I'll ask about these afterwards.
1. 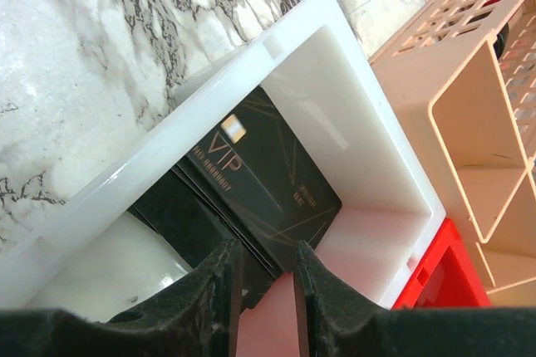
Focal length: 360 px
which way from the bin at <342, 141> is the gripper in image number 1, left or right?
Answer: left
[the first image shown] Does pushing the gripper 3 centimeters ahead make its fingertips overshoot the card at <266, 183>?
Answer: No
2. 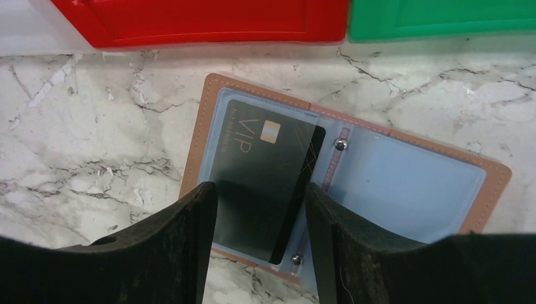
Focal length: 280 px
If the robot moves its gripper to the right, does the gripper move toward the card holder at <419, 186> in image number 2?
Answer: Yes
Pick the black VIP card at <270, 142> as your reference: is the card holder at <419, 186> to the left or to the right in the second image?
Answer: right
